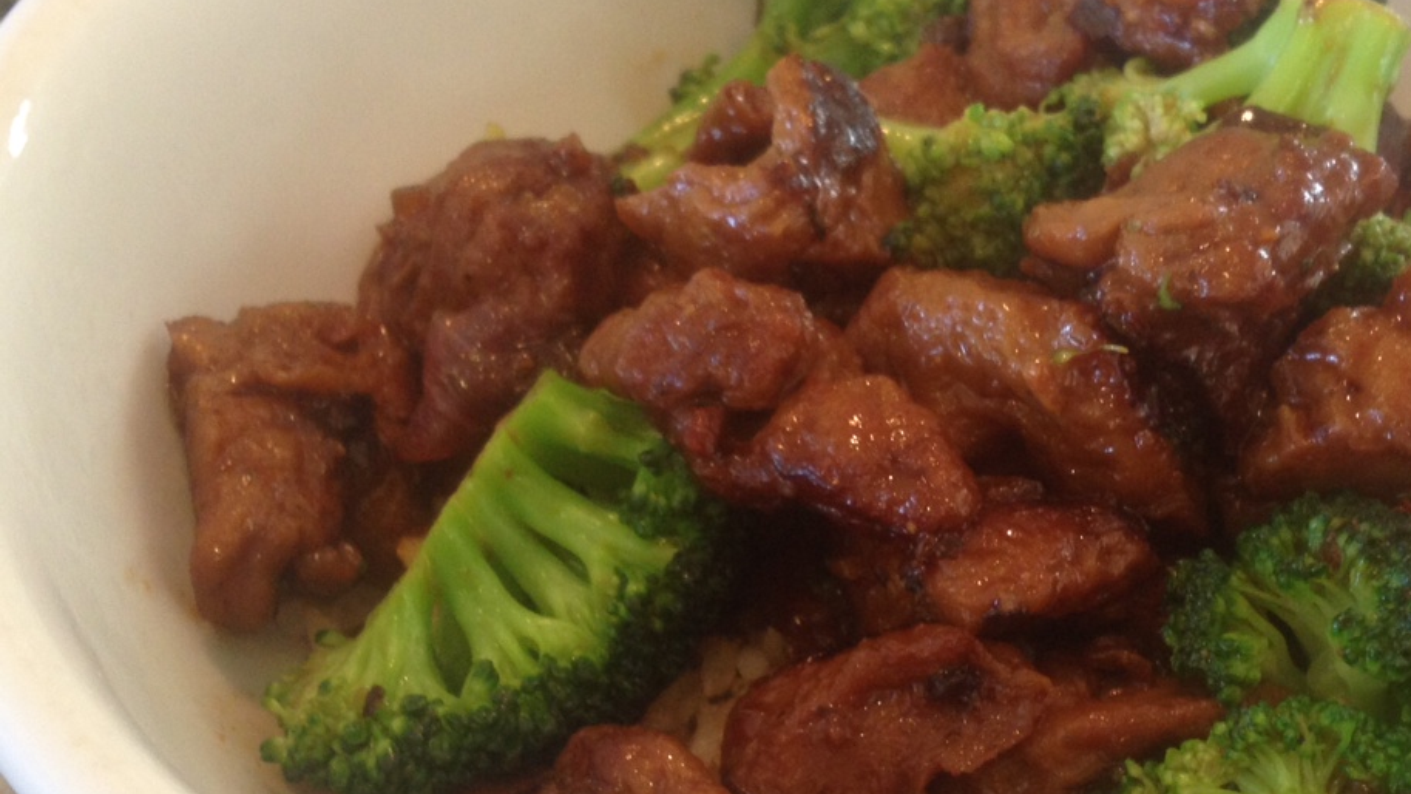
Taking its longest dimension, the browned meat-like cube @ (778, 408) measures about 31 millimetres.
In this image, the depth of the browned meat-like cube @ (778, 408) is roughly 190 millimetres.
